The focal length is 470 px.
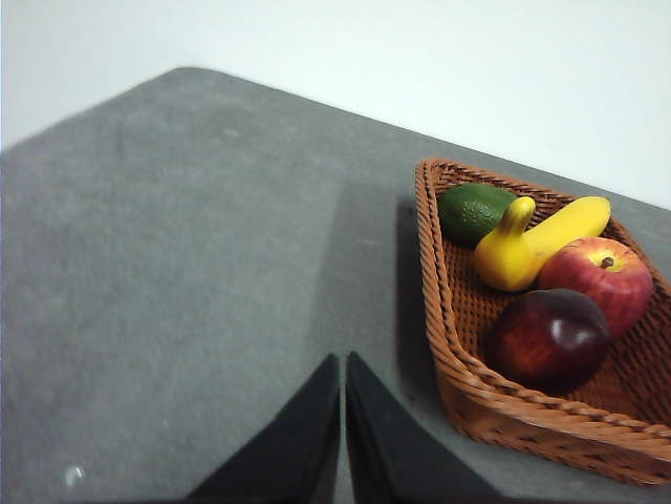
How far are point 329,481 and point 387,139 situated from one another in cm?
60.0

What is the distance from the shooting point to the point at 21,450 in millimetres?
197

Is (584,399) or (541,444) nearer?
(541,444)

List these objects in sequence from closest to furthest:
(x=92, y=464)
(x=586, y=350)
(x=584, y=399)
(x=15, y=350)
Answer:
(x=92, y=464) → (x=15, y=350) → (x=586, y=350) → (x=584, y=399)

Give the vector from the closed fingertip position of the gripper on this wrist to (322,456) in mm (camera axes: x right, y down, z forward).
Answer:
(-5, 8, -36)

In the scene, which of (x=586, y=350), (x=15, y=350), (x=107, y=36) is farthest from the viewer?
(x=107, y=36)

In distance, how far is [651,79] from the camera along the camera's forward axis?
649mm

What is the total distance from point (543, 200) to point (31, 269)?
1.359 feet

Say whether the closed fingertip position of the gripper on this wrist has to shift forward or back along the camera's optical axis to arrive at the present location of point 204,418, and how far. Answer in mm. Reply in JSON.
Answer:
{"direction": "forward", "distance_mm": 109}

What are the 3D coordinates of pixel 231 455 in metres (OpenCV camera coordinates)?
(-0.052, 0.094, 0.221)

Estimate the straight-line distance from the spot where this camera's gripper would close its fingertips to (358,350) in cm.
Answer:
18.0

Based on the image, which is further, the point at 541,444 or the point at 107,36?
the point at 107,36

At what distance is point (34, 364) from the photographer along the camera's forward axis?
0.756 feet

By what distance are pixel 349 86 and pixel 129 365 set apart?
1.810ft

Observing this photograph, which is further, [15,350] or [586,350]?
[586,350]

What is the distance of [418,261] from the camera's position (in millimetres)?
407

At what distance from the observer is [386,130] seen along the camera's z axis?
0.685 metres

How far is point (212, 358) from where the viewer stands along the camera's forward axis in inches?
10.36

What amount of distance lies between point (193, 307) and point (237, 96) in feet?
1.374

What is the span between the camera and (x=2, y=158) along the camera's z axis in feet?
1.193

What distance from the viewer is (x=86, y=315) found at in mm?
263

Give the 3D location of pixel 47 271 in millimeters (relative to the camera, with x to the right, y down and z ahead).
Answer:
(-174, 11, 282)

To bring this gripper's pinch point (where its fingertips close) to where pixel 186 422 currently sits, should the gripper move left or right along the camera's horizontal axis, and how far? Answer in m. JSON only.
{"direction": "left", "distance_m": 0.076}

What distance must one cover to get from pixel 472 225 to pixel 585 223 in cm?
9.3

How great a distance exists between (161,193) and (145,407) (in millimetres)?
204

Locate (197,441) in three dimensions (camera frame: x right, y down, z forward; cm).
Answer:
(-6.8, 8.8, 22.2)

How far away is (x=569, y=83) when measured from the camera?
2.175 ft
